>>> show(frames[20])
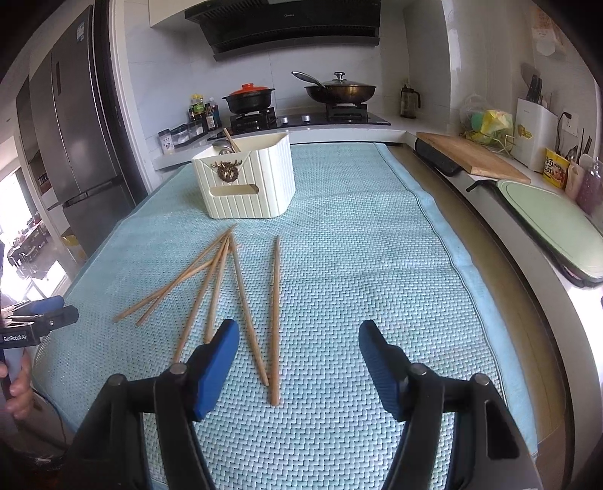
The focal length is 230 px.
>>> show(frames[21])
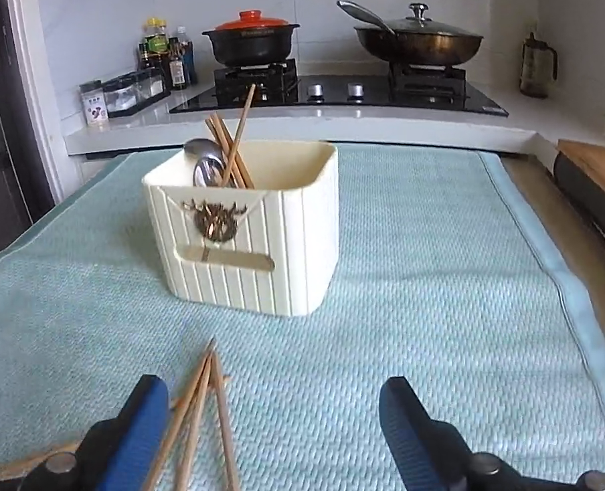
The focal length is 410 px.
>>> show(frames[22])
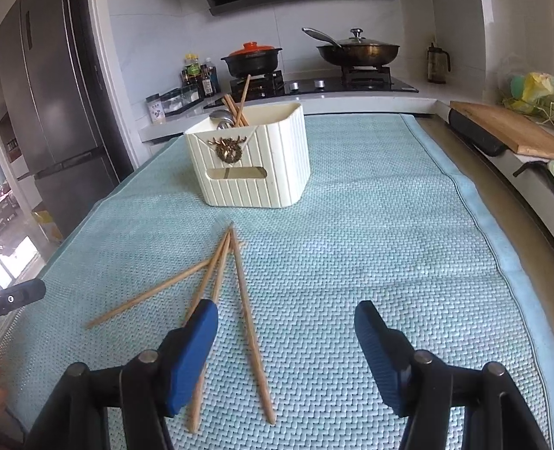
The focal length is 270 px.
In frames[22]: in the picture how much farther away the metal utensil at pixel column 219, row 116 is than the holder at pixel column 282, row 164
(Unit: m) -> 0.080 m
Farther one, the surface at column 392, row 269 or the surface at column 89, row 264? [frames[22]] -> The surface at column 89, row 264
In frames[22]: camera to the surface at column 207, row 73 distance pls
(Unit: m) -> 1.139 m
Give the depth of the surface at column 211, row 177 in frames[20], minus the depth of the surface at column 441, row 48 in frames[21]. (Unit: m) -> -0.453 m
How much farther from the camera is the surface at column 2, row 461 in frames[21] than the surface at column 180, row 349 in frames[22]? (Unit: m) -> 0.149 m
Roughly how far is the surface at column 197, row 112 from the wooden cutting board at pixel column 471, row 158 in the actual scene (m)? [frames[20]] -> 1.290 m
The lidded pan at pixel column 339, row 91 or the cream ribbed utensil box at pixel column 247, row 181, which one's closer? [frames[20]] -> The cream ribbed utensil box
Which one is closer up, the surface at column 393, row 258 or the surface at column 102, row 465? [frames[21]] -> The surface at column 102, row 465
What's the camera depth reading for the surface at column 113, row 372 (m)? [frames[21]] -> 0.318 m
